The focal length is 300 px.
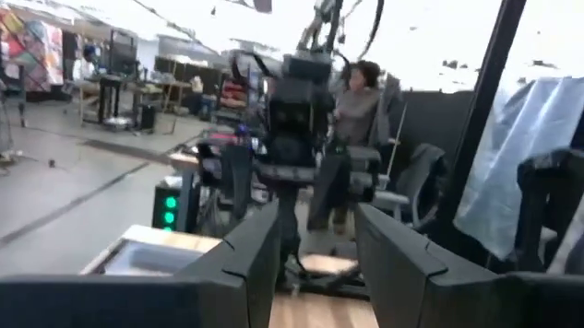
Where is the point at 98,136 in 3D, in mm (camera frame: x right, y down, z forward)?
(-3167, -444, 4867)

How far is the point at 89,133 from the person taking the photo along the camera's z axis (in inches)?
195.57

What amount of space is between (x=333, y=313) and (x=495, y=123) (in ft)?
8.615

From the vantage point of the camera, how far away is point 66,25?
4983mm

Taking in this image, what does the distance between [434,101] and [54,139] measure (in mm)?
5270

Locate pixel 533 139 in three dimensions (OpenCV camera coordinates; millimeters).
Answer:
(1773, -179, 2158)

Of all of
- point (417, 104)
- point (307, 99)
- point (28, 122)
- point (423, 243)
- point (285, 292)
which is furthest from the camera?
point (28, 122)

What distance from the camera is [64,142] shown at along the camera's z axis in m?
4.292

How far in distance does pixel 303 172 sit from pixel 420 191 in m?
2.156

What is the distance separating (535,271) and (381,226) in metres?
0.892

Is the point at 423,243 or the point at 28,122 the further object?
the point at 28,122

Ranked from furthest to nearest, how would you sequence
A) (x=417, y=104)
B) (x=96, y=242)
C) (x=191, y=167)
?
(x=417, y=104) > (x=96, y=242) > (x=191, y=167)

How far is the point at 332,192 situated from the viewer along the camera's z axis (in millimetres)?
278

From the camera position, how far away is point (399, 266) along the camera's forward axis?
0.073 metres

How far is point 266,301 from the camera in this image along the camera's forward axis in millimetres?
81

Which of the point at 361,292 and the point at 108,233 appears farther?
the point at 108,233

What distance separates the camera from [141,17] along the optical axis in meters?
5.314

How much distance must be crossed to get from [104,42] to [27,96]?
61.82 inches

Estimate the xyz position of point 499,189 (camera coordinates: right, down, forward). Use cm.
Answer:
(166.3, 20.4, 236.0)

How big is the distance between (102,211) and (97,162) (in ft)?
4.782

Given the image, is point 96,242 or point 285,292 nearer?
point 285,292

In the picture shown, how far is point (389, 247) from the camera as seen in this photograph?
7.6 cm

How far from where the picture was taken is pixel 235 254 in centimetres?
6.7
